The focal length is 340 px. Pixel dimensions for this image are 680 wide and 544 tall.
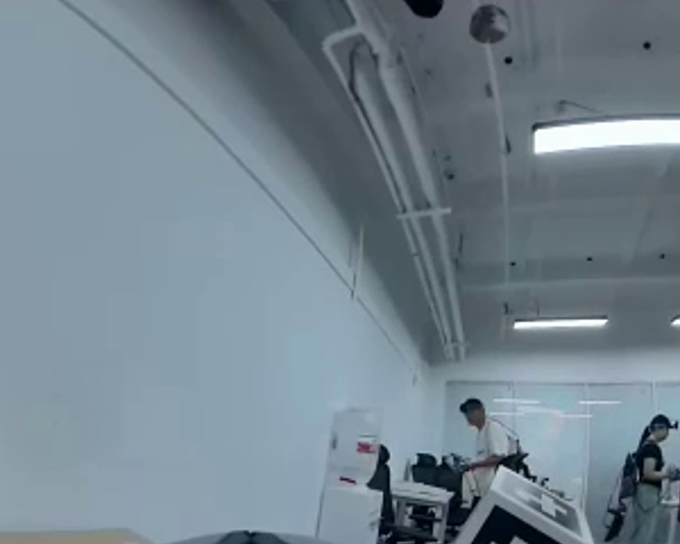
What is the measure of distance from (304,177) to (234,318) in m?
1.193

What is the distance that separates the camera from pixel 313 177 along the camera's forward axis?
231.4 centimetres

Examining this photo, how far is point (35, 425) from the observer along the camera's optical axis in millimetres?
510

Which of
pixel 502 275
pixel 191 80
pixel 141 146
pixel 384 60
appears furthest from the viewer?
pixel 502 275

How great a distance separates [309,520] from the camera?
1.575m

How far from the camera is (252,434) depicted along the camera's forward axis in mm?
1251

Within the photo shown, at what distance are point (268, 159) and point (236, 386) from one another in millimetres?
1184

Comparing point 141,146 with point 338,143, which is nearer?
point 141,146

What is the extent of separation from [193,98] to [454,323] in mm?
4005

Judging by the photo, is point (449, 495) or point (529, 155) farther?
point (529, 155)

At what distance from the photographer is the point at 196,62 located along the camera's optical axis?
1376mm

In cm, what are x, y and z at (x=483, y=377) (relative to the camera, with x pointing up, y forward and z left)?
(-156.2, 530.5, -234.0)

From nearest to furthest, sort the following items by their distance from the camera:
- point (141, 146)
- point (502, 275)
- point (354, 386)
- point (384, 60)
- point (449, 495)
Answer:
point (141, 146), point (384, 60), point (354, 386), point (449, 495), point (502, 275)

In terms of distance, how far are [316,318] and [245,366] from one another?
0.715 m

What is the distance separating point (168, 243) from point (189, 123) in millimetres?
517

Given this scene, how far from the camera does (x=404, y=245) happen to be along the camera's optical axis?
4.421 metres

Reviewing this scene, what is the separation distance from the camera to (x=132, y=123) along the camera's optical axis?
3.201ft

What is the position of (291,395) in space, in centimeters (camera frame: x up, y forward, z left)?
(-59.7, 158.4, 22.4)

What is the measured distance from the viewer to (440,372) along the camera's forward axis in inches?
218.19

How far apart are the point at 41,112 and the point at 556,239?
516.5 centimetres

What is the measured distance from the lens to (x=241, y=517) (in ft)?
3.548

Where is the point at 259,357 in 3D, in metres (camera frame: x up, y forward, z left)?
(-0.354, 1.390, 0.335)

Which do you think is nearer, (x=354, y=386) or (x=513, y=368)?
(x=354, y=386)
